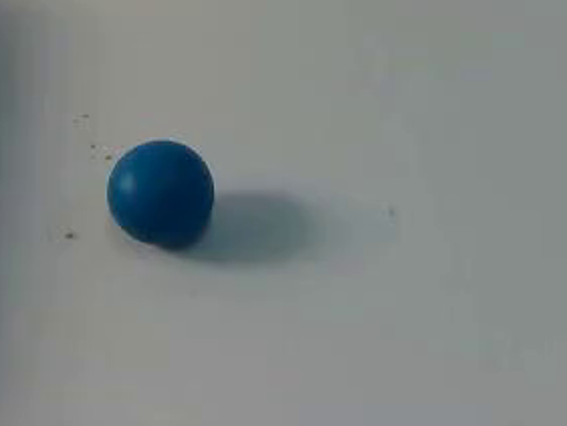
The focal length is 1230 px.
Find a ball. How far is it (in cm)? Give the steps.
Location: (164, 190)
Endpoints: (161, 140), (161, 249)
Size in pixels = 249 - 140 = 109 px
True size ~ 4.3 cm
Distance from the camera = focal length * true size / size in pixels = 1230 * 4.3 / 109 = 48.5 cm
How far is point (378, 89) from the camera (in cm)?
55.9
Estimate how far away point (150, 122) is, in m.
0.550
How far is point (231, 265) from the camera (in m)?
0.487
